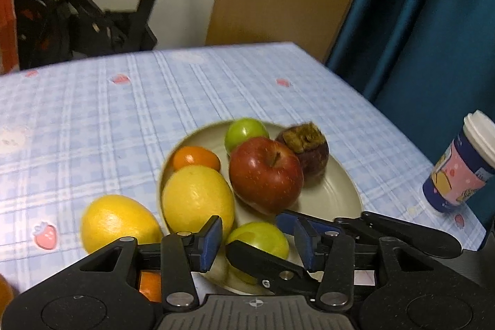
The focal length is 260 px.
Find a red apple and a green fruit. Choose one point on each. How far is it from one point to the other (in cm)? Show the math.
Red apple: pixel (266, 177), depth ≈ 19.2 cm
Green fruit: pixel (243, 130), depth ≈ 24.0 cm
Offset across the image ≈ 4.5 cm
Depth offset = 24.0 − 19.2 = 4.8 cm
Straight-line distance = √(offset across the image² + depth offset²) = √(4.5² + 4.8²) = 6.6 cm
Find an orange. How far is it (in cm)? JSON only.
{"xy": [188, 155], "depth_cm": 21.1}
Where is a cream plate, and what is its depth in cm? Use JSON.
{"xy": [332, 197], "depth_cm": 25.7}
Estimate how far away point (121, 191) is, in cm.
20.7
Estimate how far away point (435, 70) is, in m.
0.415
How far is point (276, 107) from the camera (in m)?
0.368
